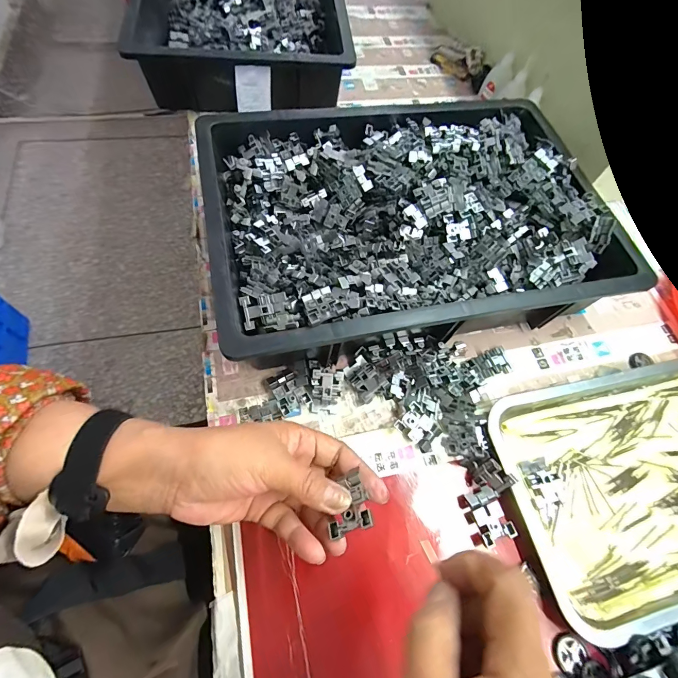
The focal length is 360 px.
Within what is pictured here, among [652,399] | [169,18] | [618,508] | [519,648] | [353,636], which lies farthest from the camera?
[169,18]

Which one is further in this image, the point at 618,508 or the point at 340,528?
the point at 618,508

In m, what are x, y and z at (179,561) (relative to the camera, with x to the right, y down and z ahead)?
(-0.157, 0.219, 0.359)

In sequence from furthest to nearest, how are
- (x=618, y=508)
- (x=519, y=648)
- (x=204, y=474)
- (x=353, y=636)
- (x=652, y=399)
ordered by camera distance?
(x=652, y=399) > (x=618, y=508) > (x=353, y=636) > (x=204, y=474) > (x=519, y=648)

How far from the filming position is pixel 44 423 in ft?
0.777

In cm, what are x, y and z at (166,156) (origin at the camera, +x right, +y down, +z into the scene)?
(-75.8, -80.1, 160.4)

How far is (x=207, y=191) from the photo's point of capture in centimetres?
38.0

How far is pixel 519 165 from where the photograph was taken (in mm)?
443

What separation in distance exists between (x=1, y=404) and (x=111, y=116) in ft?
7.014

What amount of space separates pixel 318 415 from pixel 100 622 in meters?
0.227

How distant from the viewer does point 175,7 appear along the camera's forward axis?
0.681m

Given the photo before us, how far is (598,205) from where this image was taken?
41.8 cm

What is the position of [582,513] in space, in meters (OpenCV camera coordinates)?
(0.239, 0.171, 0.358)

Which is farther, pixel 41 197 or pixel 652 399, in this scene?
pixel 41 197

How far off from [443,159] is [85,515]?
1.576 feet

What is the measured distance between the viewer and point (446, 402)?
0.385 meters

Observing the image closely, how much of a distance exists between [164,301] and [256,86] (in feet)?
2.922

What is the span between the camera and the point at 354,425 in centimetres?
37.8

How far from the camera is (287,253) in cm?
40.4

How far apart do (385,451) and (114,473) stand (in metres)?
0.234

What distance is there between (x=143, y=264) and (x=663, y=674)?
59.94 inches

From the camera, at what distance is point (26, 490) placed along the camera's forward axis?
23.0cm

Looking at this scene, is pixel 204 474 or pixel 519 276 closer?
pixel 204 474
